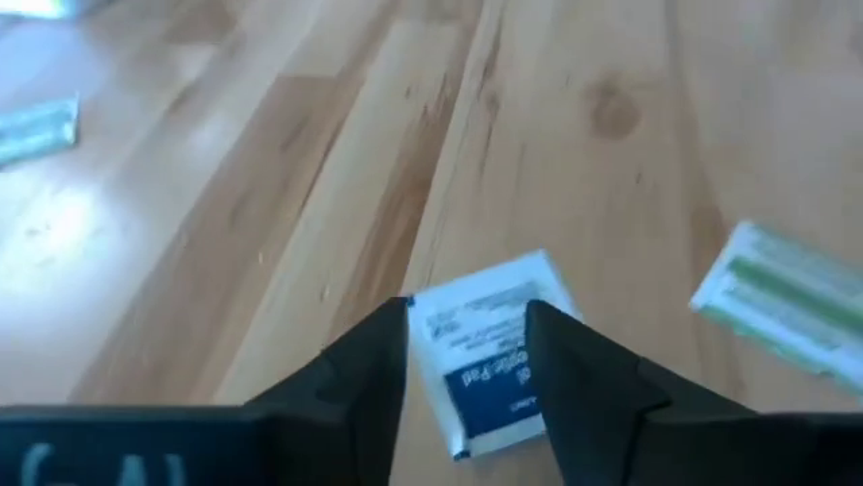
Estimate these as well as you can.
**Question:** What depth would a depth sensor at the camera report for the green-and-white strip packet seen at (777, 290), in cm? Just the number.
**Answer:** 12.8

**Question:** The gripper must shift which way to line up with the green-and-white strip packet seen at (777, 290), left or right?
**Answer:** right

